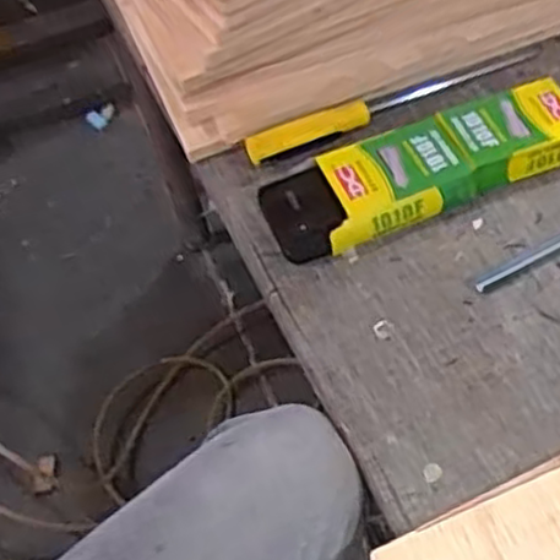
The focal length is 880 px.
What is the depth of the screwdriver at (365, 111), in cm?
79.2
